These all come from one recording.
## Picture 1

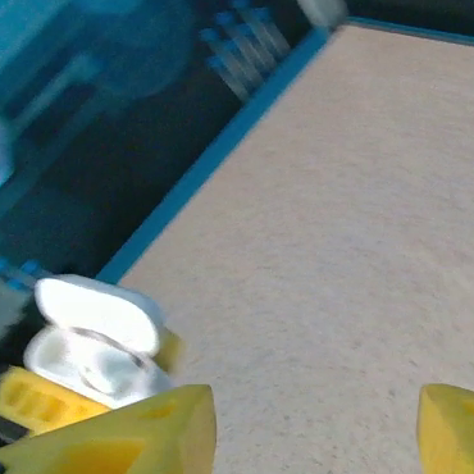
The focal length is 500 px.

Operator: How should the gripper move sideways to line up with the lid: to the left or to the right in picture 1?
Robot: left
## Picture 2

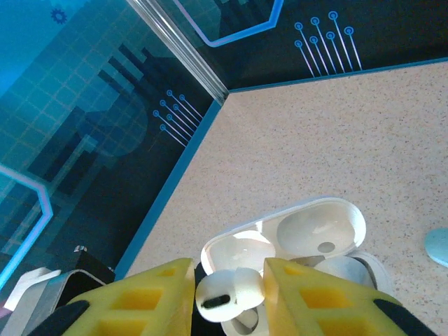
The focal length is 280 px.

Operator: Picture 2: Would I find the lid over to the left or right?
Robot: right
